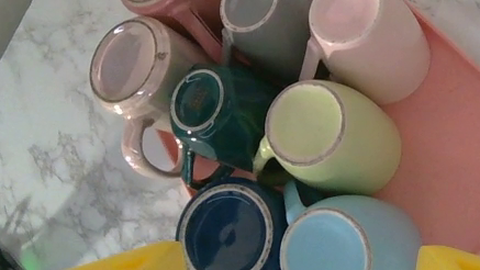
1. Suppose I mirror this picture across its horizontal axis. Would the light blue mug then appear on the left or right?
right
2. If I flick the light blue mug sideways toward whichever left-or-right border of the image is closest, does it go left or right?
right
